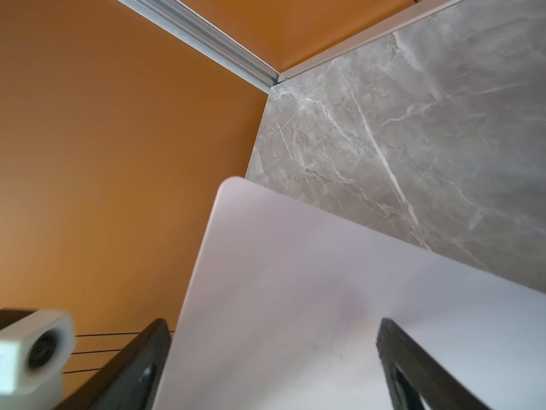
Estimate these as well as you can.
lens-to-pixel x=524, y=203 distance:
16.2 centimeters
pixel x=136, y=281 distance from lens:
49.2 centimeters
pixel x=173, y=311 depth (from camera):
54.2 centimeters
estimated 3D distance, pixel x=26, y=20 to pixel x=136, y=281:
45.5 centimeters
